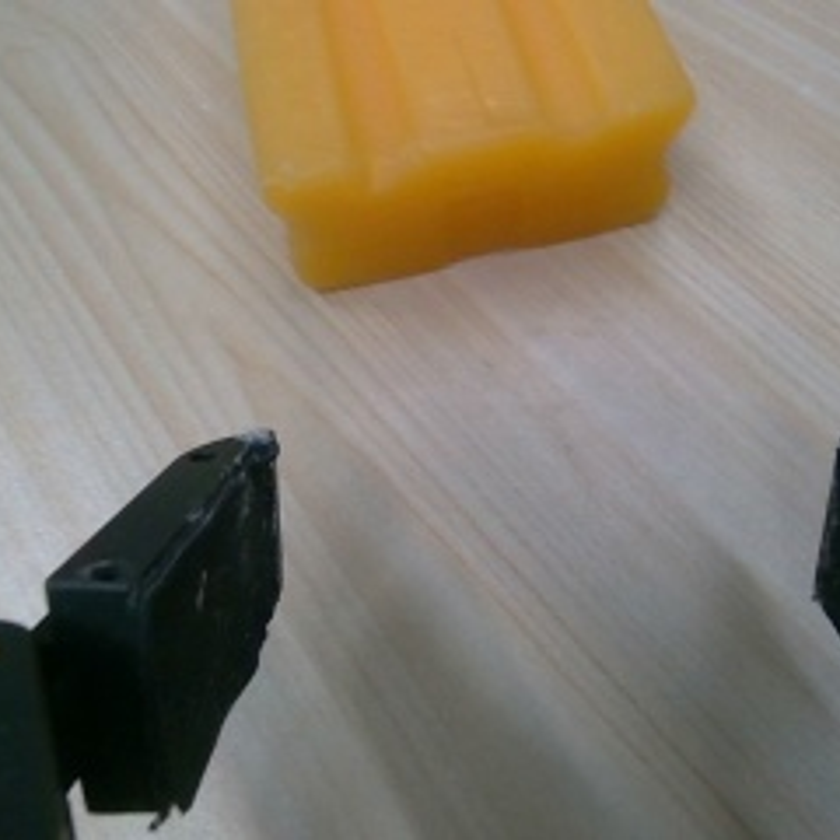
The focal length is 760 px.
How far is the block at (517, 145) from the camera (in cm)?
12.4
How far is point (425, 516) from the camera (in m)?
0.127
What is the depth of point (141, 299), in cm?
14.7
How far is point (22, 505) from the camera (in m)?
0.131
